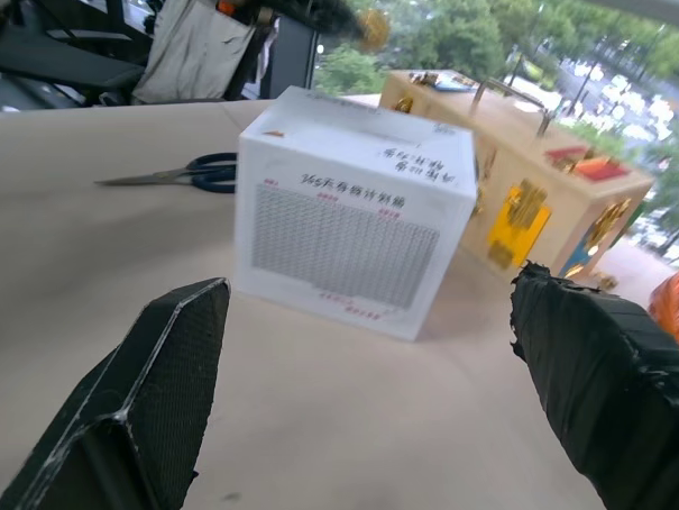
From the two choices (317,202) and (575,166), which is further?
(575,166)

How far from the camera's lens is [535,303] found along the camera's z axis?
0.09 metres

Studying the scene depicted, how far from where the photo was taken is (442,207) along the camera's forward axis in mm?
303

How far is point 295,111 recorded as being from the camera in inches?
13.77

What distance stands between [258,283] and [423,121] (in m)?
0.20

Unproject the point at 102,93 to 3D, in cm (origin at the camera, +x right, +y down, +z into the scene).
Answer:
(-48.3, -32.8, 88.4)

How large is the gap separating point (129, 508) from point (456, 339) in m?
0.36

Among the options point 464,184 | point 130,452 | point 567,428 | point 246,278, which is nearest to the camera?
point 130,452

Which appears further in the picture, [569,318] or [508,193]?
[508,193]

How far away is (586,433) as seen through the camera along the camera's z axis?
0.245 ft

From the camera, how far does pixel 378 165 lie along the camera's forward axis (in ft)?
1.00

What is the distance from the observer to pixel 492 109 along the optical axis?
0.48 m

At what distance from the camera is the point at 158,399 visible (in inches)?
2.60

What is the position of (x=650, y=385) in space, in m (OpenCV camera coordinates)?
(0.043, 0.018, 0.062)

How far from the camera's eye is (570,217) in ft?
1.25

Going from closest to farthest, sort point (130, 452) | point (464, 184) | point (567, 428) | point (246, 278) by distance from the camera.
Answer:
point (130, 452) < point (567, 428) < point (464, 184) < point (246, 278)

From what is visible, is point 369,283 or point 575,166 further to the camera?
point 575,166

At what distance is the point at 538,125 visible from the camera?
1.536ft

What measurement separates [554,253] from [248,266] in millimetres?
270

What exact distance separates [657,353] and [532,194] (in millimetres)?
370

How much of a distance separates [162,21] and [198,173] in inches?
26.68

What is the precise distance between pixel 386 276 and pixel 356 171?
87 mm

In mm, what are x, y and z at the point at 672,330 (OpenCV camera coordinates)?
(252, 58, 339)
